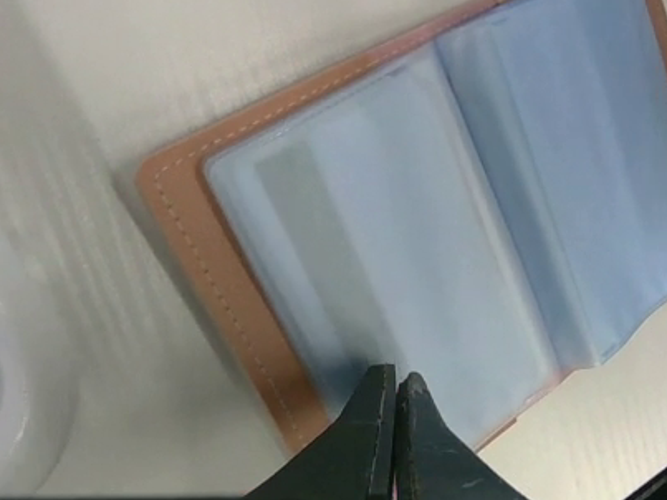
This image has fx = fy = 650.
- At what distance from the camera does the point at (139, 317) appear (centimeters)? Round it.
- approx. 13 centimeters
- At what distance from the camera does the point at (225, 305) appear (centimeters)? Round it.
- approx. 14 centimeters
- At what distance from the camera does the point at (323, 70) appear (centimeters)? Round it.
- approx. 15 centimeters
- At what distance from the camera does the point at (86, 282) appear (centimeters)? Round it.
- approx. 13 centimeters
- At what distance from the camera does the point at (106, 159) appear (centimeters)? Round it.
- approx. 13 centimeters
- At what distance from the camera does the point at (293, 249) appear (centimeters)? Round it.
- approx. 14 centimeters
